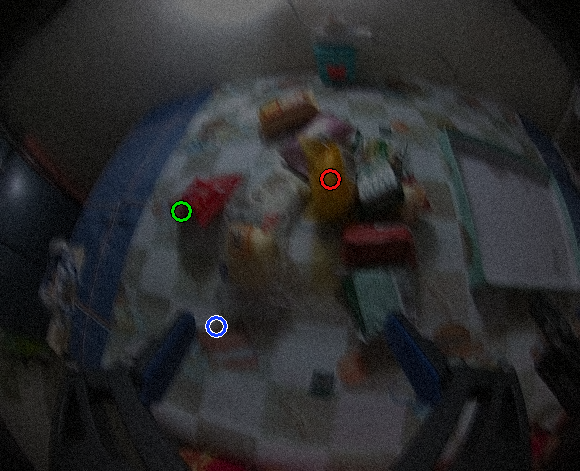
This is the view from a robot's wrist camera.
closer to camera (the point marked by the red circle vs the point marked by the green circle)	point marked by the red circle
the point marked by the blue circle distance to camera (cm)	21.3
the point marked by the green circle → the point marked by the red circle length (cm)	18.8
